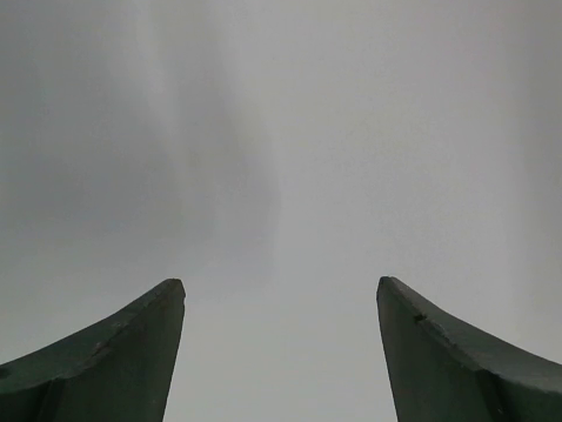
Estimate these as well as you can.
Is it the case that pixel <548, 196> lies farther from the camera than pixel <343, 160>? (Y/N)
Y
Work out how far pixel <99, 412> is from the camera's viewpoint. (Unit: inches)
3.2
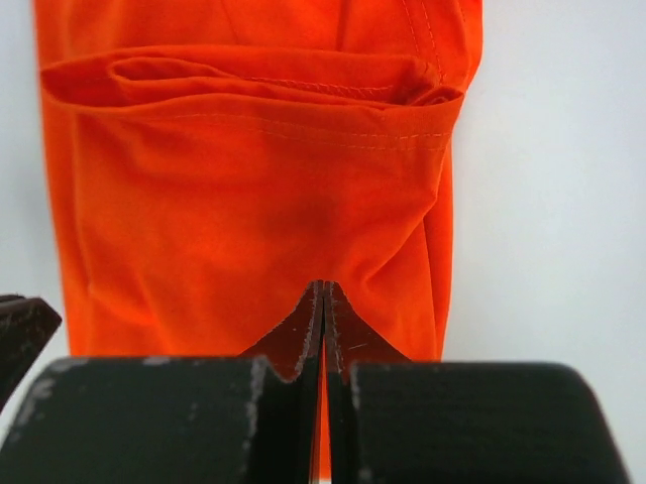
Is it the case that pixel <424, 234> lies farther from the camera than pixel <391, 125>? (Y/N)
Y
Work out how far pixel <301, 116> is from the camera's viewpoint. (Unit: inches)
6.3
